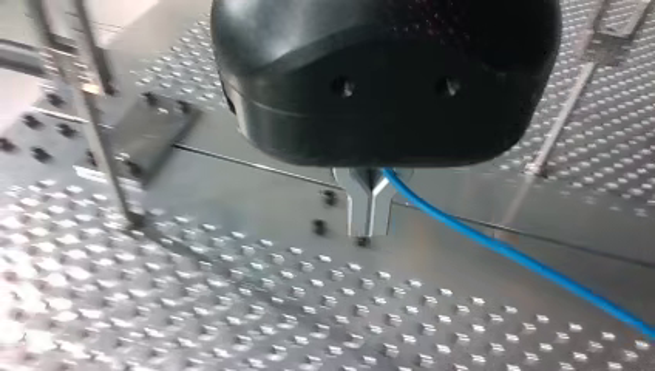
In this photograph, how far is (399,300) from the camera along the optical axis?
29.6 cm

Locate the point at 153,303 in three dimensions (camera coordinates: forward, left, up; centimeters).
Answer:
(27.7, 10.5, -6.3)

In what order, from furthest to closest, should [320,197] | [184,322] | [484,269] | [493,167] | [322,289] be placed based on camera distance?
[493,167], [320,197], [484,269], [322,289], [184,322]

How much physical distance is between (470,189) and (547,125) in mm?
128

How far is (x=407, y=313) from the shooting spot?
0.963ft

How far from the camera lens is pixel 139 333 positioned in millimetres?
264

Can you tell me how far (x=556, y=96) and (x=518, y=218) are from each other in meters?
0.188

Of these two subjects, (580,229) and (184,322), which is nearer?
(184,322)

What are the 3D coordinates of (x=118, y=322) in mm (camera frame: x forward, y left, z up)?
(268, 121, -72)

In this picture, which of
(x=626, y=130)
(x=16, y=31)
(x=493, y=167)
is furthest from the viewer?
(x=16, y=31)

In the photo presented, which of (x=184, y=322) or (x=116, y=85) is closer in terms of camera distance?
(x=184, y=322)

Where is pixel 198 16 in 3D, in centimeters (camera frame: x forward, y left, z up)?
(51.6, 14.6, 19.6)

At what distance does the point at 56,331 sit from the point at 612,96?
0.527 meters

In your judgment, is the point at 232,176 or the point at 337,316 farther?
the point at 232,176

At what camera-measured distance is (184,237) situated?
0.312 metres

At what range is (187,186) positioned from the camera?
34.4 centimetres

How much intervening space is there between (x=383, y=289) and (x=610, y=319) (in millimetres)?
147

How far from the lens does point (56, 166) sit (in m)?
0.343

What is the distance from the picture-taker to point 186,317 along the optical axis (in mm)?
273

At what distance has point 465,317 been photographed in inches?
11.51

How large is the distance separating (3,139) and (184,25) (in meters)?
0.222

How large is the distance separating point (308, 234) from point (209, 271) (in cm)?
7.1

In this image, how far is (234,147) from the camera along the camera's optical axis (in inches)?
14.86
